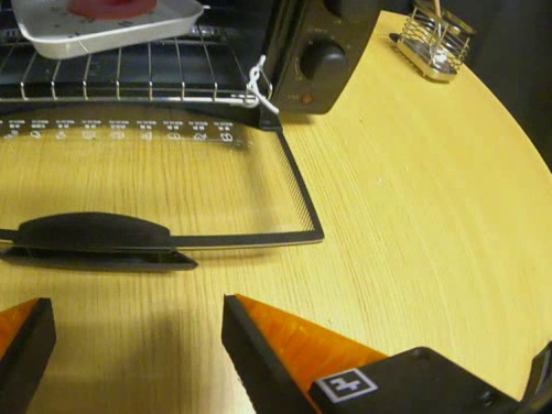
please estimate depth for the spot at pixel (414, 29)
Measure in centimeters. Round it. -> It's about 51 cm away.
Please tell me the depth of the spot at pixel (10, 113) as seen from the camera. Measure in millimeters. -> Around 220 mm.
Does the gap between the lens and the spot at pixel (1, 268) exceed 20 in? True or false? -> False
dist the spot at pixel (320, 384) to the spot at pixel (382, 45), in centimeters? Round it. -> approx 57 cm
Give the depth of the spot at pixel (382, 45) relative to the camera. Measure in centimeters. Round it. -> Estimated at 51 cm.
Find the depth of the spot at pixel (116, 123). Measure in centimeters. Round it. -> That's 27 cm.
